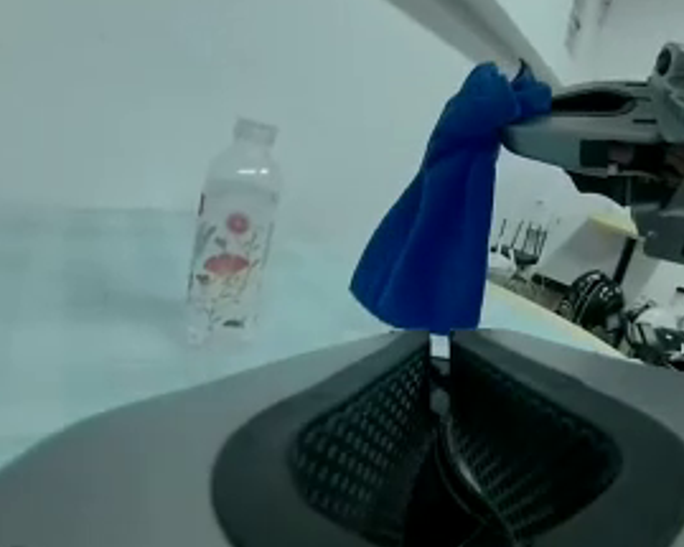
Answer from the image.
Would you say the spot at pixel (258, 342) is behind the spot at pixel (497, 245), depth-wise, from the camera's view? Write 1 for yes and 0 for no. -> 0
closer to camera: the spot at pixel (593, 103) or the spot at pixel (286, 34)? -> spot at pixel (593, 103)
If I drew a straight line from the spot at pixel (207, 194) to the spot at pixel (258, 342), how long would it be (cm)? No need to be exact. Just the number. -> 18
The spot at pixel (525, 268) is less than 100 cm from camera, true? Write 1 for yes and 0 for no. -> 0
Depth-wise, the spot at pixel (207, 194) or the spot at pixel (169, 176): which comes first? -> spot at pixel (207, 194)
